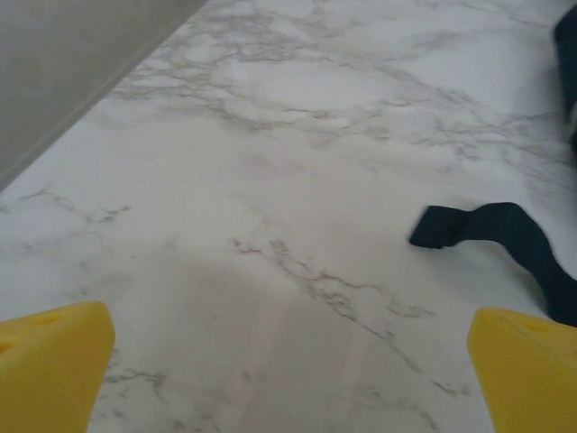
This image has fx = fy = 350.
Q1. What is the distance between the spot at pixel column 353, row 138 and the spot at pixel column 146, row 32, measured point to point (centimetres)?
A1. 21.8 cm

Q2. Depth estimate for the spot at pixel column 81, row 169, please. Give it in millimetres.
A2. 208 mm

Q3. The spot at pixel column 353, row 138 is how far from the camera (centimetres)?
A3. 21.3 cm

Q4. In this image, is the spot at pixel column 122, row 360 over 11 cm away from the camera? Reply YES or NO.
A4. YES

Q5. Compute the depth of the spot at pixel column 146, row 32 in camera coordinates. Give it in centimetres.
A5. 30.4 cm

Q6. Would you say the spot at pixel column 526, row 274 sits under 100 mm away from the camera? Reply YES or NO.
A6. NO

